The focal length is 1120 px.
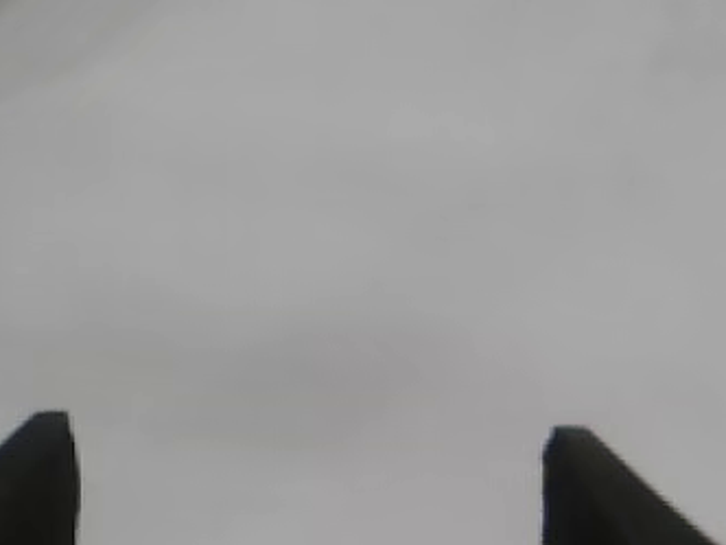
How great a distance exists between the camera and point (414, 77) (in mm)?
379

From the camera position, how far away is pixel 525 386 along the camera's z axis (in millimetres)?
329

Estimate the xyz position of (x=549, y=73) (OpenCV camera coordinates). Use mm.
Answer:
(63, -68, 379)

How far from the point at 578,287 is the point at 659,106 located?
7.4 centimetres

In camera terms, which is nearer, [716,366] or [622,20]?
[716,366]

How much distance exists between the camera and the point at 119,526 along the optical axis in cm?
31.0

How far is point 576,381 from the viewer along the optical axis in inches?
12.99

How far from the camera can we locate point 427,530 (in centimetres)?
31.0

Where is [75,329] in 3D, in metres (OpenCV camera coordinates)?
(-0.087, 0.017, 0.336)

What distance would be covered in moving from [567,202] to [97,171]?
15.2 centimetres

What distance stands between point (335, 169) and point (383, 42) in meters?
0.054

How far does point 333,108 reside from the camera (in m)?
0.373

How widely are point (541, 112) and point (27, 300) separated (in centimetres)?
17.6

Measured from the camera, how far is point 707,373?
0.332 m

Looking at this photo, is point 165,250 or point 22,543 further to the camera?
point 165,250

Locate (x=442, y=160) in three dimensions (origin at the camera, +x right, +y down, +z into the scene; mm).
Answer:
(26, -36, 364)

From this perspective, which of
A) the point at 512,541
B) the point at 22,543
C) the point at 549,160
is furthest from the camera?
the point at 549,160

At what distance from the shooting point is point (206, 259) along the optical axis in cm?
34.7

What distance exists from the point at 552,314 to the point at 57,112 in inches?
6.91

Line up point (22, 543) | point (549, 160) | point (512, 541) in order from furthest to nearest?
point (549, 160), point (512, 541), point (22, 543)

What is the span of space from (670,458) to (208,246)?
0.489 feet

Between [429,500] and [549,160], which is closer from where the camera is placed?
[429,500]

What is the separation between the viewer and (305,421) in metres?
0.324
